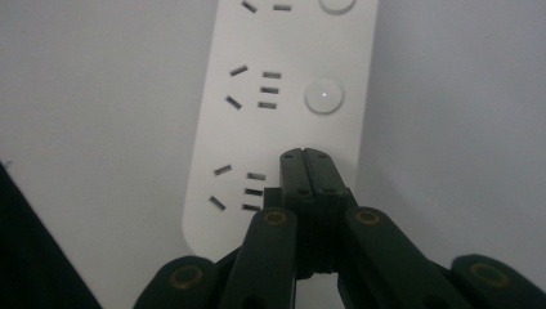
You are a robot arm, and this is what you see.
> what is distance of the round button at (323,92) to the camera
10.9 centimeters.
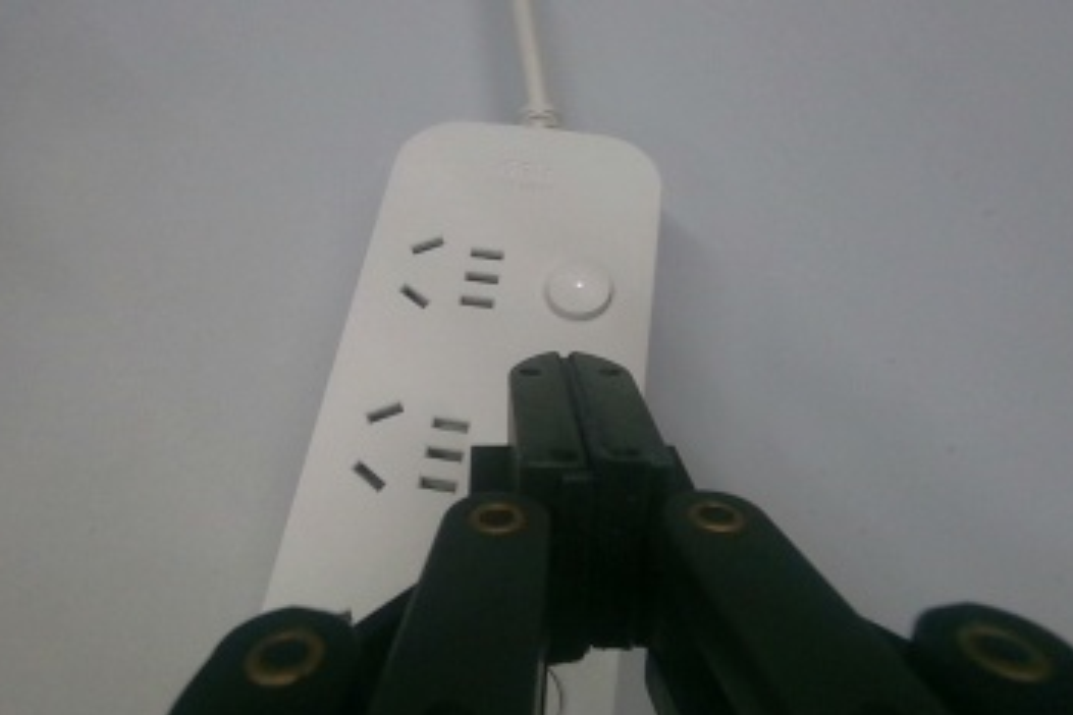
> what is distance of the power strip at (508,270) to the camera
15.1 centimeters.
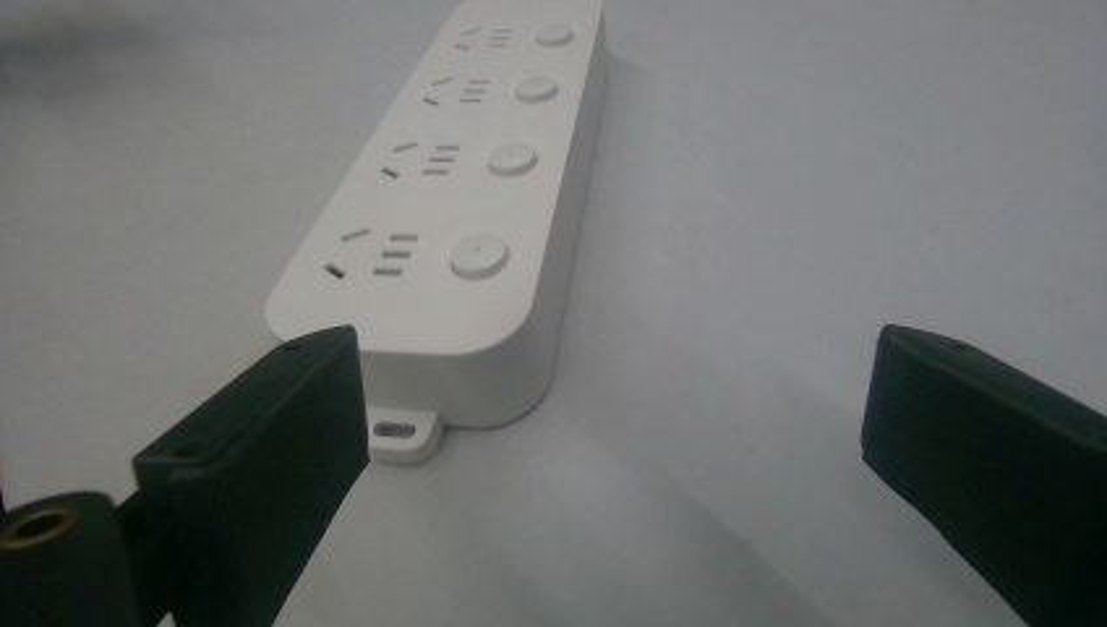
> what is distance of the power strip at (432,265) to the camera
14.3 centimeters.
